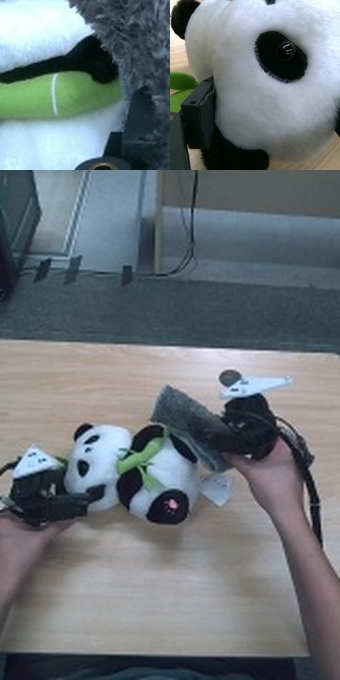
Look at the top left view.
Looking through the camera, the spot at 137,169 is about 78 millimeters away.
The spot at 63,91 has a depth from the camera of 152 millimeters.
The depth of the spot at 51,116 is 156 millimeters.
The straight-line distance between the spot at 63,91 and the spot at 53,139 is 20 millimeters.
